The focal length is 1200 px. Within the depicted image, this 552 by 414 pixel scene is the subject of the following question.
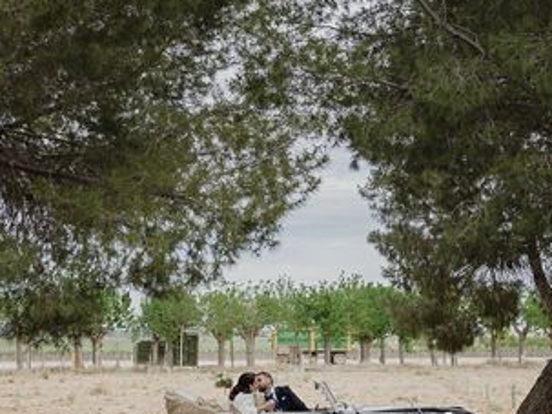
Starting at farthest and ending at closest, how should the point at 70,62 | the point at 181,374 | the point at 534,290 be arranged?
the point at 181,374 → the point at 534,290 → the point at 70,62

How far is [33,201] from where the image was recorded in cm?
1269

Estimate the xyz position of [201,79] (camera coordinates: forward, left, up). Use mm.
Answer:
(13802, 864, 1474)

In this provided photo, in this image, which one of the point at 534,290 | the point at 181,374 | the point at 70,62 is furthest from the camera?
the point at 181,374

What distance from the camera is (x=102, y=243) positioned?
490 inches

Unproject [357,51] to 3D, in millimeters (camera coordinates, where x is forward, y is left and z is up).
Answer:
(14149, -968, 1831)

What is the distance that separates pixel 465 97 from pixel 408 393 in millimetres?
29768

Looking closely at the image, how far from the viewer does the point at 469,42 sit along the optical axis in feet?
40.5

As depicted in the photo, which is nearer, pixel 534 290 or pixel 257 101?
pixel 257 101

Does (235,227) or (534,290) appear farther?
(534,290)

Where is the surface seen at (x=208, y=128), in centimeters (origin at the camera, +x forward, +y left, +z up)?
(1351, 76, 89)

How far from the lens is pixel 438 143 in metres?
13.0

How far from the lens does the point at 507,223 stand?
1361cm

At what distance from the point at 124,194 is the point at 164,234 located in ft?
3.51

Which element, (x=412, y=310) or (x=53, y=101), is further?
(x=412, y=310)

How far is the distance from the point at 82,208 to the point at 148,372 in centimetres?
5177

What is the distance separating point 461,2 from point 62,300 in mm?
5693

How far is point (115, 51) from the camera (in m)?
10.6

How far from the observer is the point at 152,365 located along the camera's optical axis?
232ft

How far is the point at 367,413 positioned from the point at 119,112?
4.40m

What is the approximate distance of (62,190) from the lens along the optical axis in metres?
11.8

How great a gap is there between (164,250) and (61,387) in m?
33.1

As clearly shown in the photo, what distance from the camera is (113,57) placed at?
10681 mm
